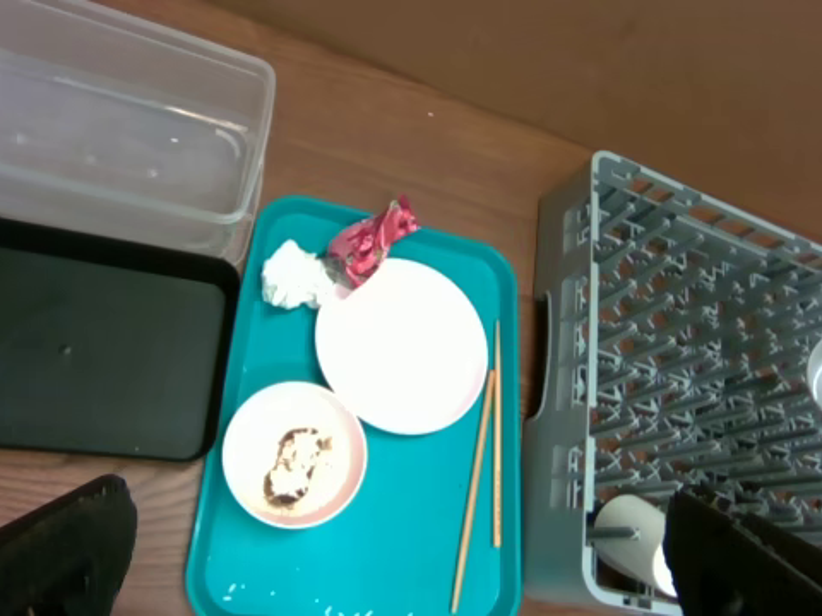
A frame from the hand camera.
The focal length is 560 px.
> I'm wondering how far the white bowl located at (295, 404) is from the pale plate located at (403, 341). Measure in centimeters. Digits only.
14.4
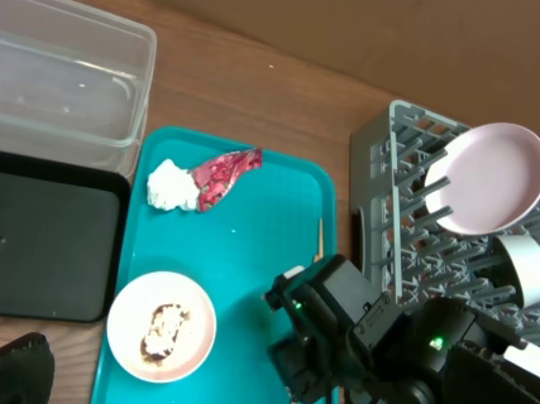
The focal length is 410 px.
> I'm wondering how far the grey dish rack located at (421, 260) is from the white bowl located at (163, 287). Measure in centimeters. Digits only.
41.5
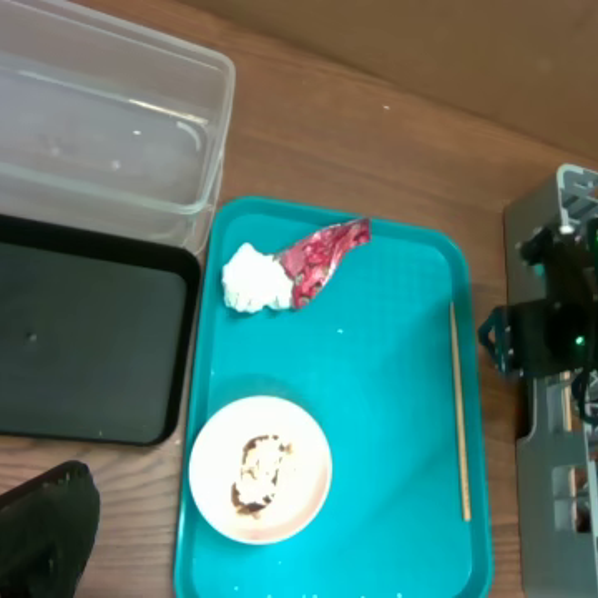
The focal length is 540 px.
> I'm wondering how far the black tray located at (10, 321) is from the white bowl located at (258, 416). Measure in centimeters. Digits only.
23.1
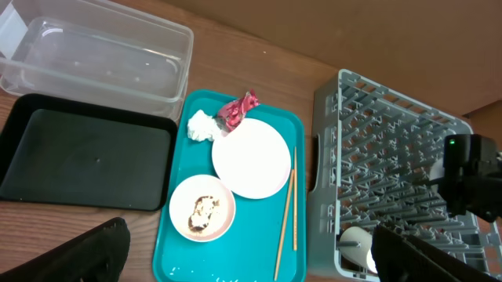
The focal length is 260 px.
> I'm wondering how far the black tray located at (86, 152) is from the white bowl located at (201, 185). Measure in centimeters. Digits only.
21.9
